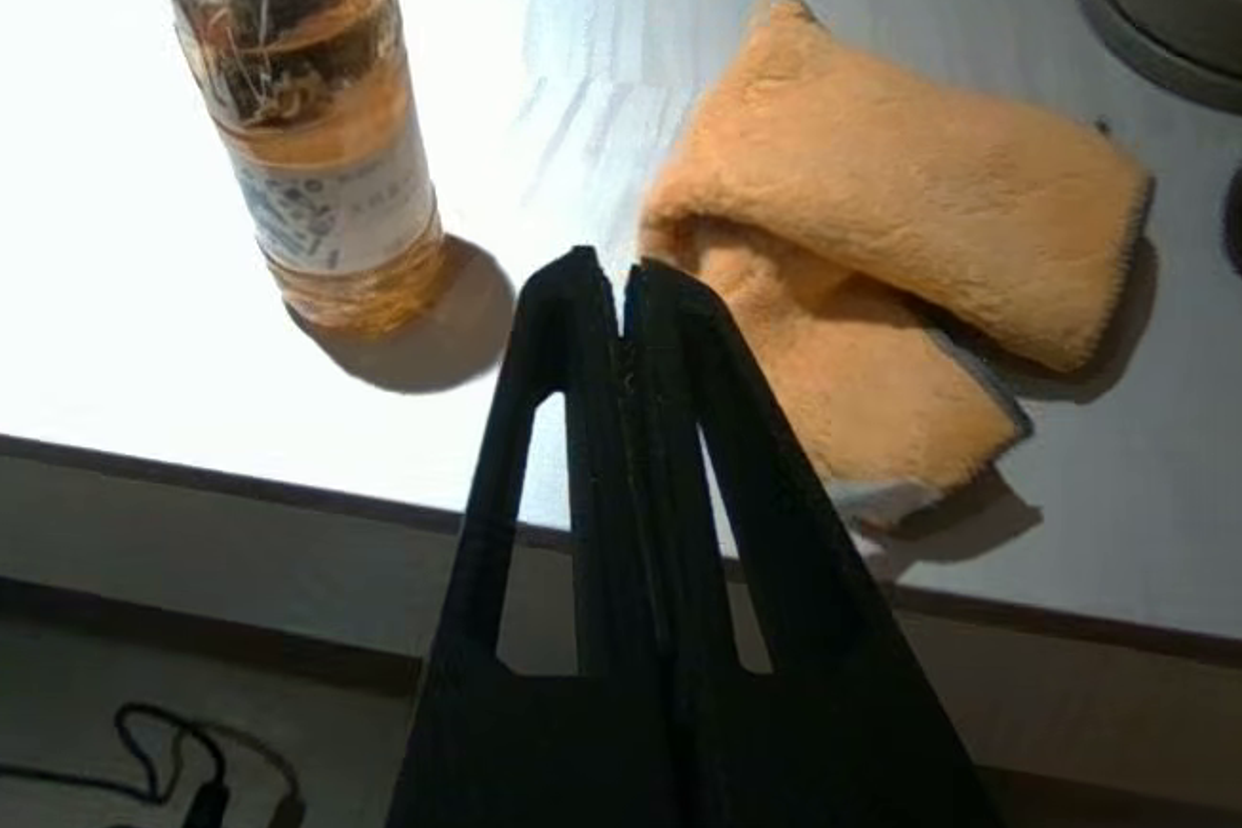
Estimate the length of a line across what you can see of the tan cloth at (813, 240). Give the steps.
Physical size: about 14.7 cm
Opposite edges: (660, 175), (1088, 359)
Size in pixels = sqrt((1088 - 660)^2 + (359 - 175)^2) = 466 px
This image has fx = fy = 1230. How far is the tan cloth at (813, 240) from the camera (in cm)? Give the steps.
Depth = focal length * physical size / size in pixels = 1230 * 14.7 / 466 = 38.8 cm
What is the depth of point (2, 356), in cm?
45.4
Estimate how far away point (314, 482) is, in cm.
41.5
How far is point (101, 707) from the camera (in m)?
1.230
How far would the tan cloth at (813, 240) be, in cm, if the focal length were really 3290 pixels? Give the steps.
Depth = focal length * physical size / size in pixels = 3290 * 14.7 / 466 = 103.8 cm
